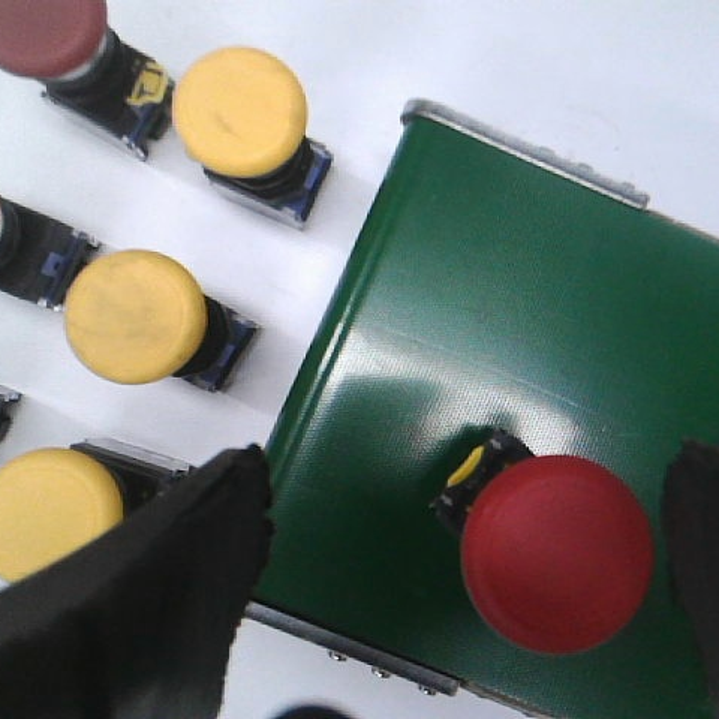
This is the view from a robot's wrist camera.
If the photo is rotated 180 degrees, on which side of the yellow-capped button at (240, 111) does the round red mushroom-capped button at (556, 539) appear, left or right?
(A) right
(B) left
B
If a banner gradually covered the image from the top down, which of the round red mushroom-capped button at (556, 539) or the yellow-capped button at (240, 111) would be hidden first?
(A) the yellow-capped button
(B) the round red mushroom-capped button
A
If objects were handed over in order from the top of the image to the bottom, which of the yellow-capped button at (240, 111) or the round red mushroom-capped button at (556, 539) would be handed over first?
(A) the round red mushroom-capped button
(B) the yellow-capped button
B
